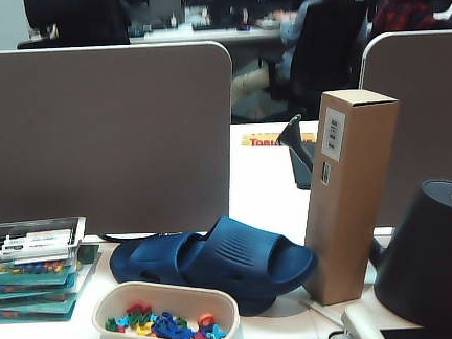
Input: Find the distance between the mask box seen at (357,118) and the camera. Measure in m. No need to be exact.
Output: 0.56
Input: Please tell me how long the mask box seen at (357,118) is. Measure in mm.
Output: 298
